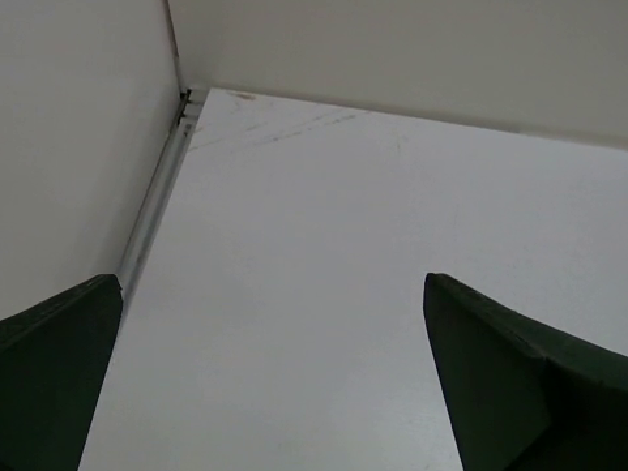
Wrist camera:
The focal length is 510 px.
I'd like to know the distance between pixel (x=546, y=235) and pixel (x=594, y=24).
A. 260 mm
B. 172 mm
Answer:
A
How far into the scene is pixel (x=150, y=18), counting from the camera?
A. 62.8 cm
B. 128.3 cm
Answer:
A
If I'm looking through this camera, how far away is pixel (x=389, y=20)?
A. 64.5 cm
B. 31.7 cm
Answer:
A
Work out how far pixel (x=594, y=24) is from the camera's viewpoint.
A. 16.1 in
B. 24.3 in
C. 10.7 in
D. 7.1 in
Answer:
B
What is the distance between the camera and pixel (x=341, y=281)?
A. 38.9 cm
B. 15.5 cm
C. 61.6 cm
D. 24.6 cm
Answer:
C
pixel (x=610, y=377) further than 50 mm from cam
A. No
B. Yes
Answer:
B
